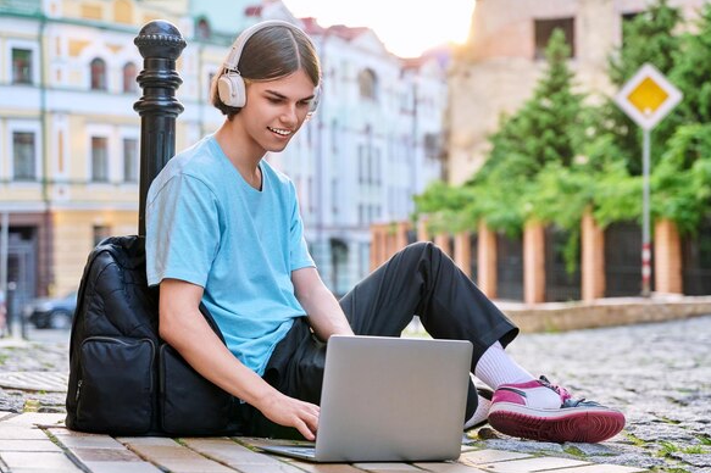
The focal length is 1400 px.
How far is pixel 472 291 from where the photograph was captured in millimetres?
3671

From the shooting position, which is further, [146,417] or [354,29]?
[354,29]

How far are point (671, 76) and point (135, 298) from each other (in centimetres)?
2002

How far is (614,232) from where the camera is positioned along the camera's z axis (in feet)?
74.4

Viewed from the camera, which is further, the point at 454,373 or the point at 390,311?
the point at 390,311

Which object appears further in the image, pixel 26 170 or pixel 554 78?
pixel 26 170

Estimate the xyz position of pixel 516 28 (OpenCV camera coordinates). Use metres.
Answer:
(4.23, -5.46, 36.65)

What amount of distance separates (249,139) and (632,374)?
4.36 m

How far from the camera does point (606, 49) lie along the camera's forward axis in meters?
29.3

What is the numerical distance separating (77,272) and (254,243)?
32956 millimetres

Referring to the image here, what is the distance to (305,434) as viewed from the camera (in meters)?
3.14

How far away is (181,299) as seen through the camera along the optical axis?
329cm

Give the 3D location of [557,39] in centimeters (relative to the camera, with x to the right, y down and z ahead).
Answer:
(441, -429, 3036)

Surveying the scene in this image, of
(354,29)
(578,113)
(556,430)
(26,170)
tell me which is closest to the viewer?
(556,430)

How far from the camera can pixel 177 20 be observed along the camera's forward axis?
3975 centimetres

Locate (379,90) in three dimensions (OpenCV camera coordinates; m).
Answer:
(0.91, -5.47, 52.36)

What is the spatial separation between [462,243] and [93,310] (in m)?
27.3

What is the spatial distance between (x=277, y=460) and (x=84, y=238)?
34.3 metres

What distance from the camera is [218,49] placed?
124 feet

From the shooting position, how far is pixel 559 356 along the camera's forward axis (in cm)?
977

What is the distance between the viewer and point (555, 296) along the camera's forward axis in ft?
83.7

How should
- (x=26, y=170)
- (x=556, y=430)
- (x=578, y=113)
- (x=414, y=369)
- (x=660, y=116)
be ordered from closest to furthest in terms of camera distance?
(x=414, y=369)
(x=556, y=430)
(x=660, y=116)
(x=578, y=113)
(x=26, y=170)

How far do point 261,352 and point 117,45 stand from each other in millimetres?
36099
